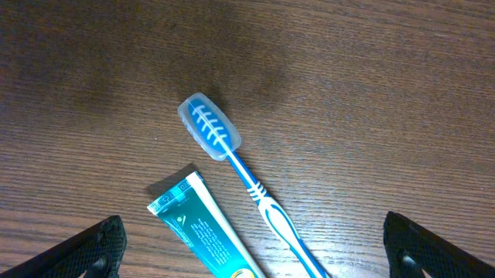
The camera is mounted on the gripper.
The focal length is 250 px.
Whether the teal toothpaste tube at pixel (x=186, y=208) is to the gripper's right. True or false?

False

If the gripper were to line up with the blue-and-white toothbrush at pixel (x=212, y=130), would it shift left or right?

Left

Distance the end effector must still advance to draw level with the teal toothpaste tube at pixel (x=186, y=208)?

Approximately 4.3 centimetres

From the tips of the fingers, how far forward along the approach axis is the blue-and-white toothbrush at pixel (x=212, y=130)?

Approximately 4.7 centimetres

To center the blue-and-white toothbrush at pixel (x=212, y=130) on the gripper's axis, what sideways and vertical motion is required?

Left 1.7 centimetres and up 2.2 centimetres

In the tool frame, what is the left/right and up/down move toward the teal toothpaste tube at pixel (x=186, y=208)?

Left 3.4 centimetres and down 2.7 centimetres

